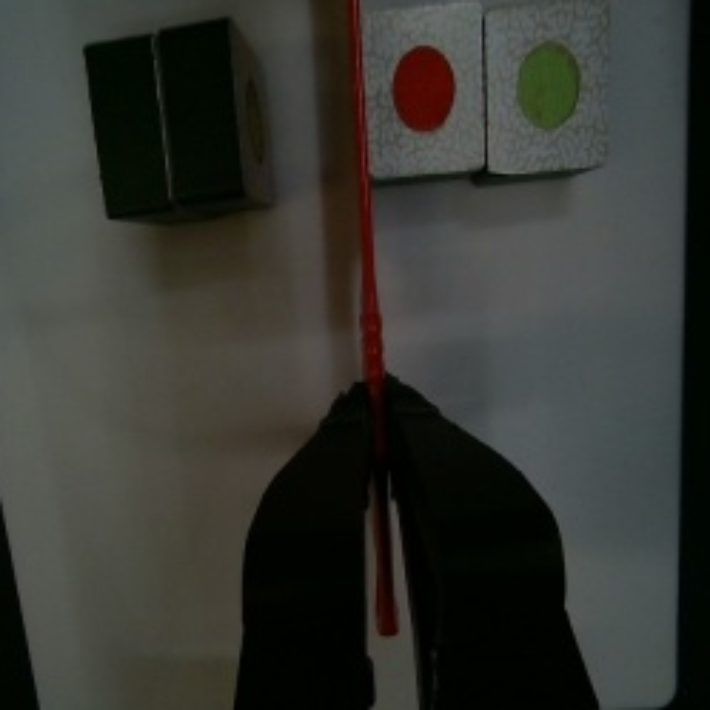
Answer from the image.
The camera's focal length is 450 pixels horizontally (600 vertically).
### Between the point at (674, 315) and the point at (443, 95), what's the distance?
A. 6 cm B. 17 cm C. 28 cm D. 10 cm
D

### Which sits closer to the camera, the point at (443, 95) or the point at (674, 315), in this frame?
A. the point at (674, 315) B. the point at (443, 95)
B

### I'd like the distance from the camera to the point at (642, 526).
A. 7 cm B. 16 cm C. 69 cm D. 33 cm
B

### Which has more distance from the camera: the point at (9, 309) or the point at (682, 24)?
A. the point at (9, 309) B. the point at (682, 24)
A

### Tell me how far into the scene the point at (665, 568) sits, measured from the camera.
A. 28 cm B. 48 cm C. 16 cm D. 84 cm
C

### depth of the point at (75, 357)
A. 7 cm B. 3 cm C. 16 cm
C

